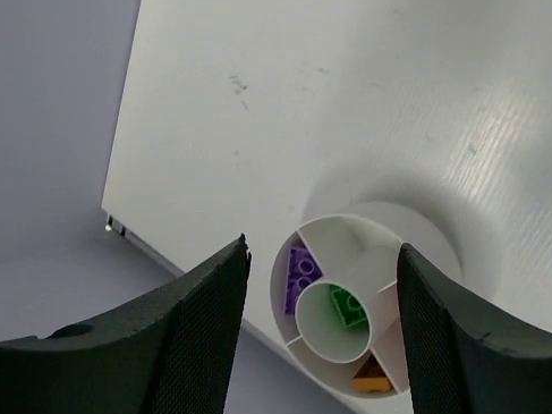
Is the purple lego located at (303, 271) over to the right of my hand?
no
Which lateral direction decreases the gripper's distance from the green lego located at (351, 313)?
right
